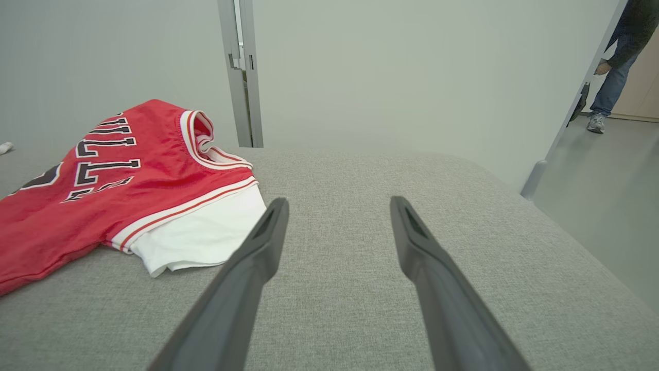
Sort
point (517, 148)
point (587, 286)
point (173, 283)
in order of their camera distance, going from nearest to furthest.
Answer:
point (173, 283) < point (587, 286) < point (517, 148)

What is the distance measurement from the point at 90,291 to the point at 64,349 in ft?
0.15

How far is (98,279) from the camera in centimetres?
21.3

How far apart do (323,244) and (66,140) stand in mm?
967

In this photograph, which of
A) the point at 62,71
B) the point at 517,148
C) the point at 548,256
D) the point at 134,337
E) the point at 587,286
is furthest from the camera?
the point at 517,148

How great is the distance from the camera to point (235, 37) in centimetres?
64.2

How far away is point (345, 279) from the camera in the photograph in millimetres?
231

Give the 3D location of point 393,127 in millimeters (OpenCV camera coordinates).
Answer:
(202, -174, 784)

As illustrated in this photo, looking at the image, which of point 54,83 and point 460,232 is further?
point 54,83

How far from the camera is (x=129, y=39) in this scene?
629 millimetres

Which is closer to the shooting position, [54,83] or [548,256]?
[548,256]

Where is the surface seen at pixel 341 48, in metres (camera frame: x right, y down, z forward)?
(0.036, -0.357, 0.665)

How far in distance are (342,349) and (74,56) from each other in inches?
37.02

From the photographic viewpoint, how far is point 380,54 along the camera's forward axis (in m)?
0.68

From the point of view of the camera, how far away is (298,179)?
1.211ft

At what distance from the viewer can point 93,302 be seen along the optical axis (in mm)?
197

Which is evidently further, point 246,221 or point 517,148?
point 517,148

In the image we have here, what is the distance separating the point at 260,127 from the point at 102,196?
545mm

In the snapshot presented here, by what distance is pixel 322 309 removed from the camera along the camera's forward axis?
206 mm

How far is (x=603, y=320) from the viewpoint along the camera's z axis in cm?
21.8

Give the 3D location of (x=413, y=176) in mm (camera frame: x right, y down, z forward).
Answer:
(139, -11, 409)

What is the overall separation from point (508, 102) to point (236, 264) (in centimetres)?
93.8
